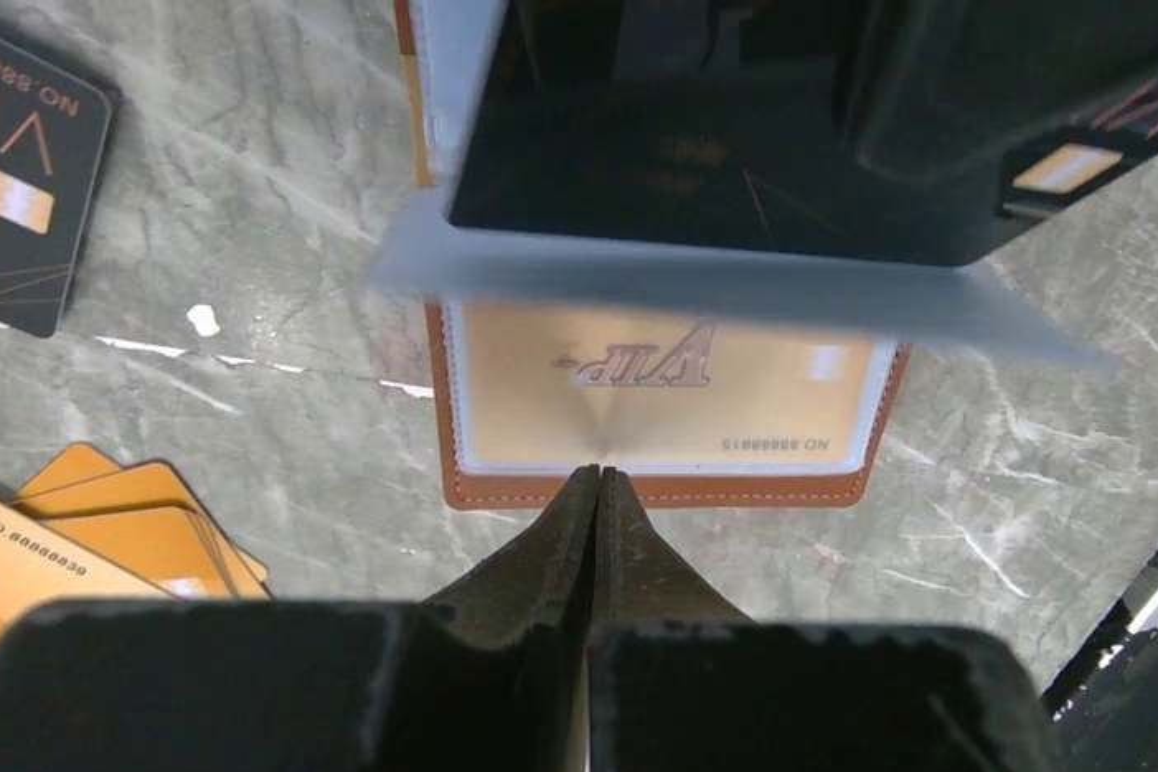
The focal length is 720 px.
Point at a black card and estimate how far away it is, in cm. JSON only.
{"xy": [23, 114], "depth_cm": 12.2}
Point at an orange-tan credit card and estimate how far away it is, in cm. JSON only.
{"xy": [150, 540], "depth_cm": 17.2}
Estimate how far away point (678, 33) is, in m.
0.07
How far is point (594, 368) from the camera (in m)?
0.15
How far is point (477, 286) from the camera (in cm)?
8.5
